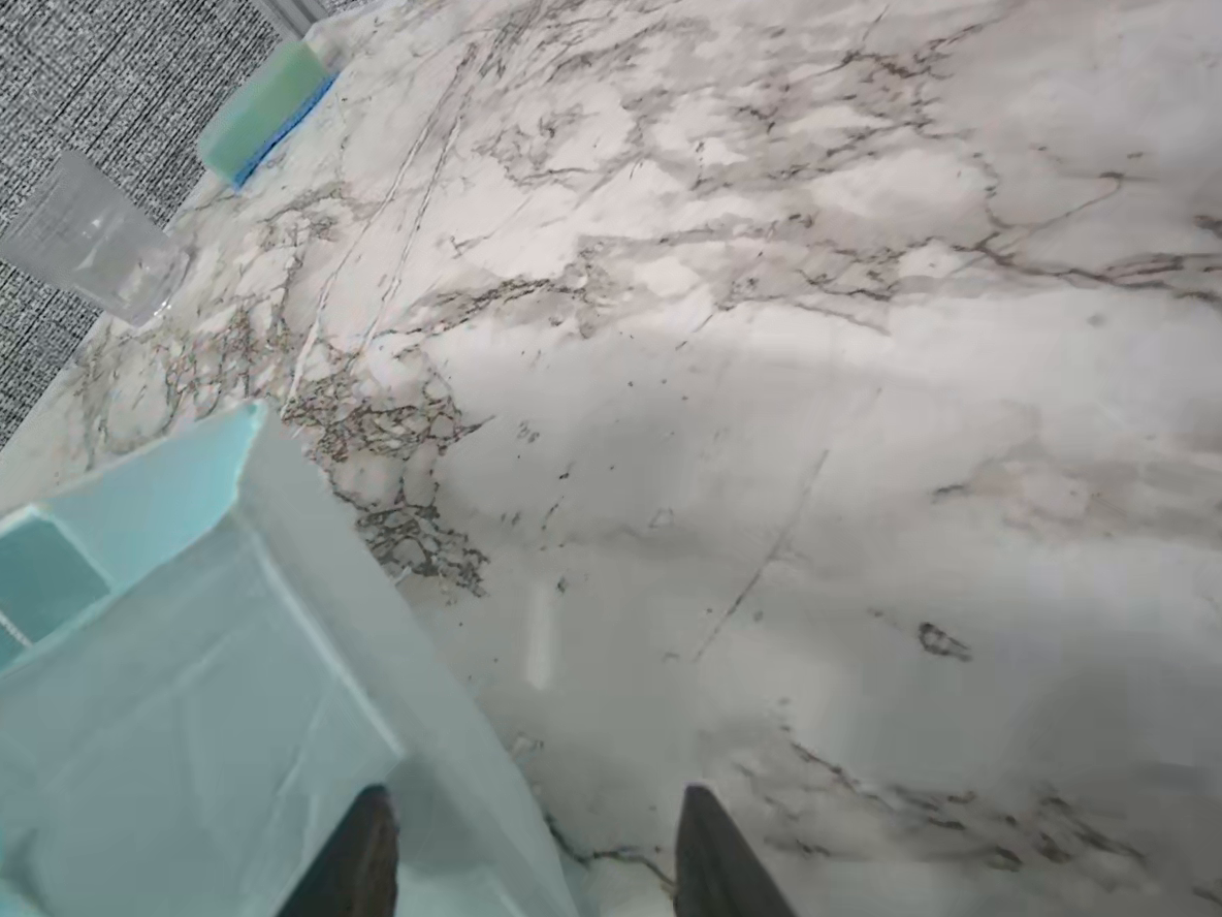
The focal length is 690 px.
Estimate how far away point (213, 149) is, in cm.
51.1
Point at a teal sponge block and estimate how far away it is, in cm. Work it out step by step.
Location: (280, 92)
Edge pixels: (209, 169), (315, 55)
Apparent size = √((315 − 209)² + (169 − 55)²) = 156 px
Physical size ≈ 11.1 cm
Distance = focal length × physical size / apparent size = 690 × 11.1 / 156 = 49.1 cm
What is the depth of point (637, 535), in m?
0.174
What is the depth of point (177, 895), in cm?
9.7
